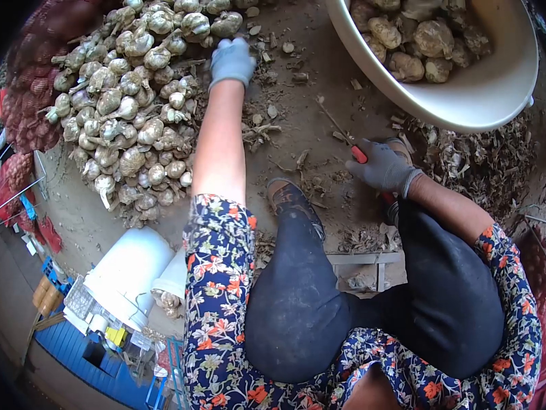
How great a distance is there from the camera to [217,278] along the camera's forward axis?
0.196 metres

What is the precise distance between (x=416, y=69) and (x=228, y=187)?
0.339 meters

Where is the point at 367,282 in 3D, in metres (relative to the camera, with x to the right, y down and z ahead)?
(0.353, 0.290, 0.695)

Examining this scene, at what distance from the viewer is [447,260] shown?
0.179 metres

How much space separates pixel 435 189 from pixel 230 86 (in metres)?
0.342

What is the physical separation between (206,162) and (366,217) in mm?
449

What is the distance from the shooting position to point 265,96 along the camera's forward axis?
1.359ft

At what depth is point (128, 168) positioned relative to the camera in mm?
398

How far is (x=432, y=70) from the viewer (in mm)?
206

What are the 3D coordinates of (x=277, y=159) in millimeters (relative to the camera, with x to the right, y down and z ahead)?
(10, -111, 499)

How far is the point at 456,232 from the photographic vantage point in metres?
0.213

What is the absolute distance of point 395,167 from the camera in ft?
0.897

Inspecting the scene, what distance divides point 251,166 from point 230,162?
0.871 ft

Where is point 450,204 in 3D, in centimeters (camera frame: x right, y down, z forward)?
(25.5, -0.3, 22.3)

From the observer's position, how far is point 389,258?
0.574m

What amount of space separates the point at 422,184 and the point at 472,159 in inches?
12.56

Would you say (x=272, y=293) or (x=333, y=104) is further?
(x=333, y=104)

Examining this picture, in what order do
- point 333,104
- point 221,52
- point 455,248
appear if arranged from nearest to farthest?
point 455,248
point 221,52
point 333,104

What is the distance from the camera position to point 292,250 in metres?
0.327

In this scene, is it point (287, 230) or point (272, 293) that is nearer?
point (272, 293)

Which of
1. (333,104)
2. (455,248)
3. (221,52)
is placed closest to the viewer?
(455,248)

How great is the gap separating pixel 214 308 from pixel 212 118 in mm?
244
